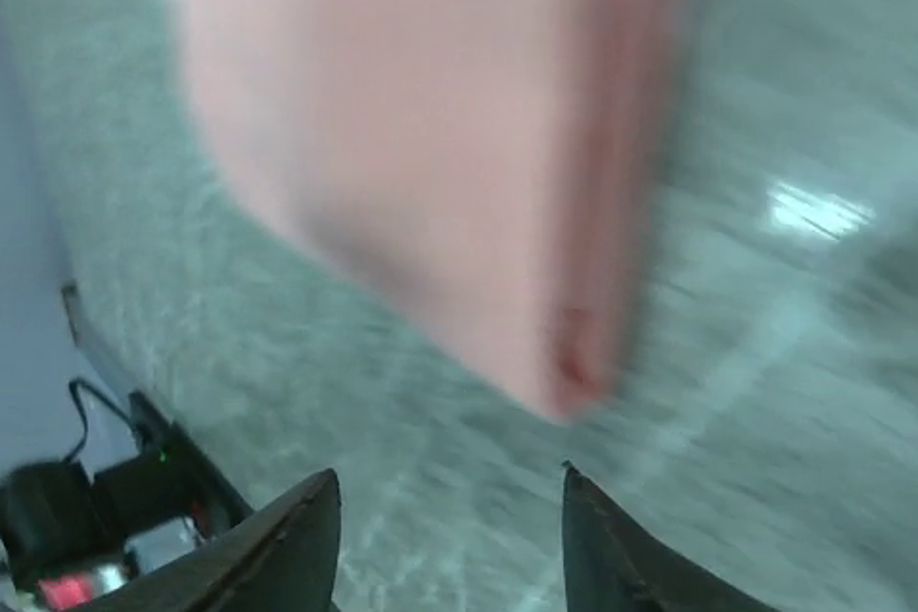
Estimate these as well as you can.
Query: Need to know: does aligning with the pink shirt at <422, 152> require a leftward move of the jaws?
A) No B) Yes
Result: B
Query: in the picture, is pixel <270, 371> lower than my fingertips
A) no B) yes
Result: A
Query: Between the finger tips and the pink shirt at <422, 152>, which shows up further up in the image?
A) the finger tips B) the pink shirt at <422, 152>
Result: B
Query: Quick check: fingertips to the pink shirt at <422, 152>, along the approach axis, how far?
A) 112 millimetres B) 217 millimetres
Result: A
